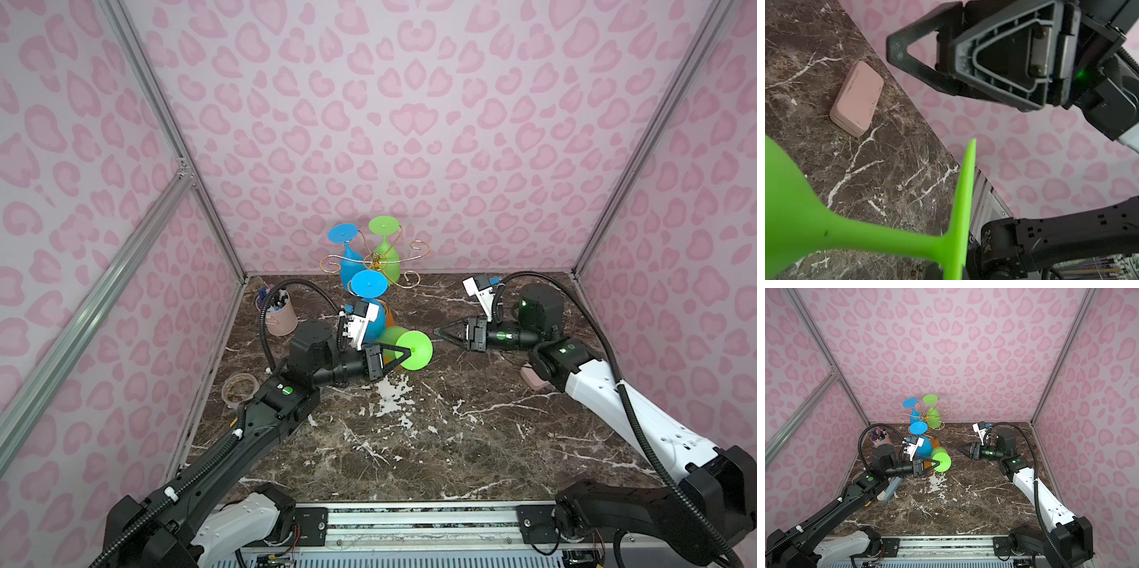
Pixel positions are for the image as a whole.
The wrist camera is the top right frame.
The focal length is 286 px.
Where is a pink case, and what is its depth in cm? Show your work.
Location: (856, 98)
Edge pixels: (839, 90), (876, 106)
Span in the image = sqrt((876 - 839)^2 + (106 - 90)^2) = 40 px
Physical span ≈ 7.4 cm
Distance = focal length * physical span / span in the image = 286 * 7.4 / 40 = 52.9 cm
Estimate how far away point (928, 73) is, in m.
0.197
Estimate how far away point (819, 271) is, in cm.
35.7
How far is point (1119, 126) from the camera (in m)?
0.273
